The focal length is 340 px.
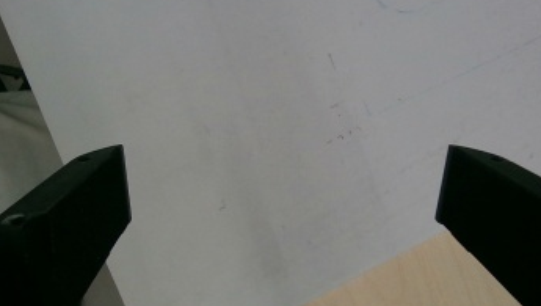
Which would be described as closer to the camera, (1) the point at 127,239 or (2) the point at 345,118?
(1) the point at 127,239

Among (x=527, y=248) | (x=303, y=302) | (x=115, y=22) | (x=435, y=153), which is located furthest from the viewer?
(x=435, y=153)

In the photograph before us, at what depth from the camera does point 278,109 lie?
0.291 metres

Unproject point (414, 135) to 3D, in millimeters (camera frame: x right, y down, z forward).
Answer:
(130, -16, 315)

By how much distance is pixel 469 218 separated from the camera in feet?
0.302

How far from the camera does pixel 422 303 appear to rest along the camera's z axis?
0.319 m

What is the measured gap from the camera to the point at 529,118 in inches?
13.35

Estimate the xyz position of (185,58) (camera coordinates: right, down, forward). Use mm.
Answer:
(-71, -78, 277)

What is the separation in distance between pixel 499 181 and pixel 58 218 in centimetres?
9.6

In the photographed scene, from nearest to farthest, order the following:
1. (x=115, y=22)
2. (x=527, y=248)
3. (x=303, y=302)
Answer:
(x=527, y=248)
(x=115, y=22)
(x=303, y=302)

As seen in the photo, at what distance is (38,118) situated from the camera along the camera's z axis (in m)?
0.384

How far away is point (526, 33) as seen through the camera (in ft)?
1.118

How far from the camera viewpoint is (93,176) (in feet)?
0.251

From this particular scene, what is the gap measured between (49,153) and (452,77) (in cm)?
43.7

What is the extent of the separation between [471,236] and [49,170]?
42.2 centimetres

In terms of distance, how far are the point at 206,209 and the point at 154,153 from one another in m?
0.062

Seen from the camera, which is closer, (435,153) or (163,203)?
(163,203)

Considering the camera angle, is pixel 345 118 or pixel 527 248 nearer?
pixel 527 248

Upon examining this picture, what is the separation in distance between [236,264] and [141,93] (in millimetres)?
160

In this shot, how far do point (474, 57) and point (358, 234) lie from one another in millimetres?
201

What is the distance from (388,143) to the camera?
31.0 cm

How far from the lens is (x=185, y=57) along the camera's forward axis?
0.908 ft

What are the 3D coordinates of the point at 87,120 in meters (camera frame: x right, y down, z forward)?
(-0.146, -0.026, 0.262)
